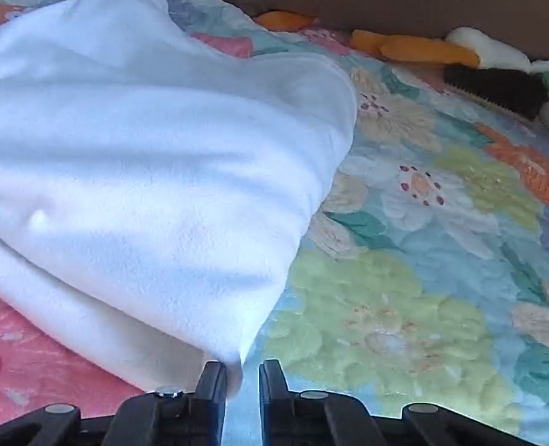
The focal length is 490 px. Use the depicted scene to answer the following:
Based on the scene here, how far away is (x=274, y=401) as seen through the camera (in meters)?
0.10

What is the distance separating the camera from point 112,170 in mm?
195

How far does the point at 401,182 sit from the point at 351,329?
19.0 centimetres

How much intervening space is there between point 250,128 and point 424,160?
0.27 meters

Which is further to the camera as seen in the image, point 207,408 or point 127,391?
point 127,391

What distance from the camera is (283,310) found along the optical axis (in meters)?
0.23

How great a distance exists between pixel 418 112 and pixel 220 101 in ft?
1.23

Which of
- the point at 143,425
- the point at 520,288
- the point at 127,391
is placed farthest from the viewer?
the point at 520,288

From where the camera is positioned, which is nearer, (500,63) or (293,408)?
(293,408)

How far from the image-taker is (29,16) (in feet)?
0.89

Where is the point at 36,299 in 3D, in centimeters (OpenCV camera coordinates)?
(-9.0, 2.8, 17.3)

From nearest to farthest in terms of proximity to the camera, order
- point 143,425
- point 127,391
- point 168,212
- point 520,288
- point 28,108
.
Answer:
point 143,425, point 127,391, point 168,212, point 28,108, point 520,288

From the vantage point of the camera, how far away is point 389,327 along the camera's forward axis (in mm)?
254

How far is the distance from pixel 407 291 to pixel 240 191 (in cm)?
13.0

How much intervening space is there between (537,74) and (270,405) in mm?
770

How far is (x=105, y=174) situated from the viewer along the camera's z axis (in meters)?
0.19

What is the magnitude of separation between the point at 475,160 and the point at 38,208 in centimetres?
44.7

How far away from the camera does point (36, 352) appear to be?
0.552 ft

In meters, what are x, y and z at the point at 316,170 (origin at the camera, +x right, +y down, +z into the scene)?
(0.021, -0.027, 0.252)

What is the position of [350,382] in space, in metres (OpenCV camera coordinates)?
(0.033, 0.068, 0.206)

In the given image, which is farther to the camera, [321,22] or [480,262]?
[321,22]

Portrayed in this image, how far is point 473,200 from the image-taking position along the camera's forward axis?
421 millimetres

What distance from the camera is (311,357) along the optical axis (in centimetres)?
21.2
